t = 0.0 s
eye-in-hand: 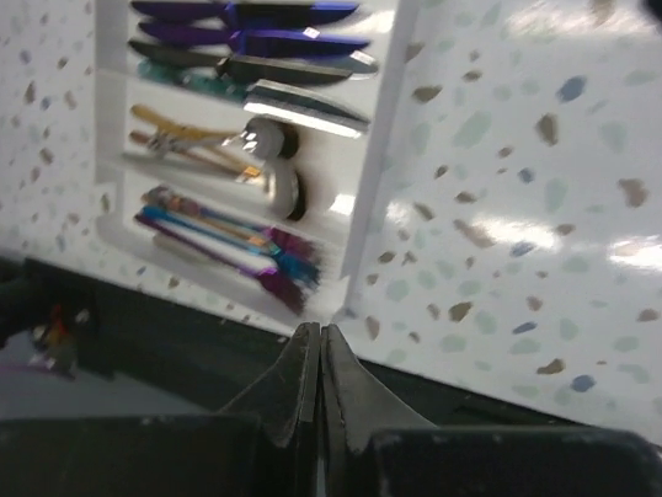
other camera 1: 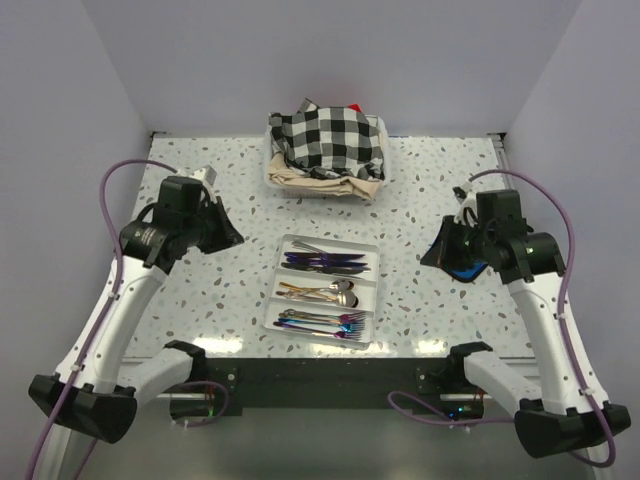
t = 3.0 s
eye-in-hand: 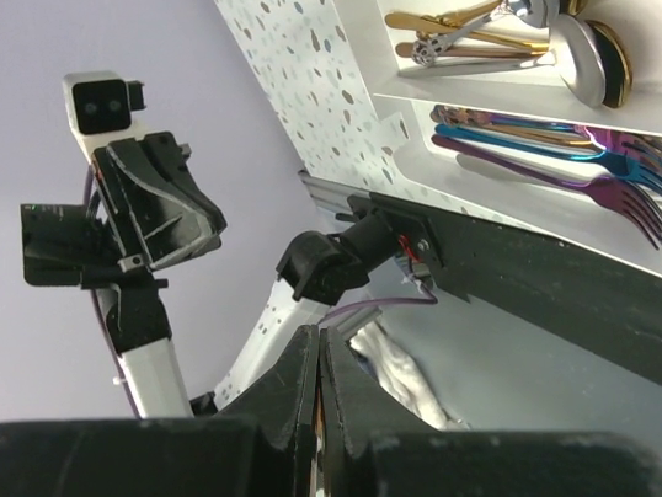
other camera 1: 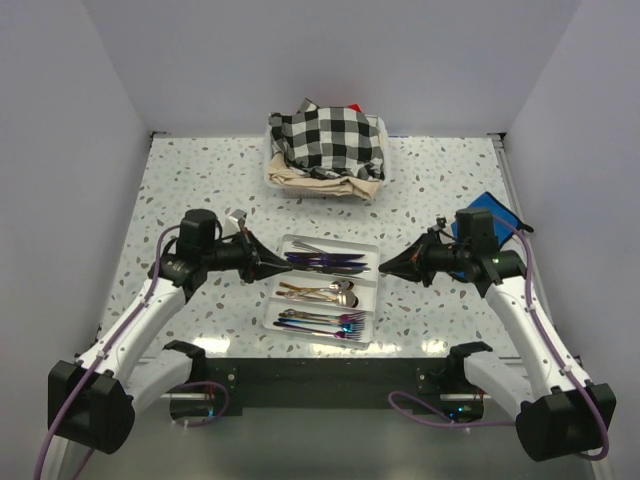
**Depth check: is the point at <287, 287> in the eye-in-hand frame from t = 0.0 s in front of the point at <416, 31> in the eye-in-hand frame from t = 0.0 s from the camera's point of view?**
No.

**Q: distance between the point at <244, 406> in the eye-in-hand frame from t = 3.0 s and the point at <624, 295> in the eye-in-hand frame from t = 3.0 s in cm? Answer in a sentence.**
distance from the point at <244, 406> in the eye-in-hand frame from t = 3.0 s to the point at <624, 295> in the eye-in-hand frame from t = 3.0 s is roughly 33.0 centimetres

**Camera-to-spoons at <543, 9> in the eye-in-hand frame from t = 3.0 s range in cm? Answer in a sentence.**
The camera depth at the spoons at <543, 9> in the eye-in-hand frame from t = 3.0 s is 22.7 centimetres.

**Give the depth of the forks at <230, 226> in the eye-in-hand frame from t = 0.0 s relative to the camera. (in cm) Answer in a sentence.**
The distance from the camera to the forks at <230, 226> in the eye-in-hand frame from t = 0.0 s comes out to 42.6 centimetres.

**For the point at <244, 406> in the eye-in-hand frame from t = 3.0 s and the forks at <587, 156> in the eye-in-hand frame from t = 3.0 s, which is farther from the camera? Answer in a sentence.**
Of the point at <244, 406> in the eye-in-hand frame from t = 3.0 s and the forks at <587, 156> in the eye-in-hand frame from t = 3.0 s, the more distant from the viewpoint is the forks at <587, 156> in the eye-in-hand frame from t = 3.0 s.

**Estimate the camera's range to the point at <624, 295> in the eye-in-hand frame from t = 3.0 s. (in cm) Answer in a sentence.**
The point at <624, 295> in the eye-in-hand frame from t = 3.0 s has a depth from the camera of 33.1 centimetres.

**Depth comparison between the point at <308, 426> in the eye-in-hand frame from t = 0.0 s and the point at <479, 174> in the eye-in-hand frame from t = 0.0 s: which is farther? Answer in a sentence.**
In terms of distance to the camera, between the point at <308, 426> in the eye-in-hand frame from t = 0.0 s and the point at <479, 174> in the eye-in-hand frame from t = 0.0 s the larger belongs to the point at <479, 174> in the eye-in-hand frame from t = 0.0 s.

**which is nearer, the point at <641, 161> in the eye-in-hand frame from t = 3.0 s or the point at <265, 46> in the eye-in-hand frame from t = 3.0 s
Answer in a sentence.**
Between the point at <641, 161> in the eye-in-hand frame from t = 3.0 s and the point at <265, 46> in the eye-in-hand frame from t = 3.0 s, the one more in the foreground is the point at <641, 161> in the eye-in-hand frame from t = 3.0 s.

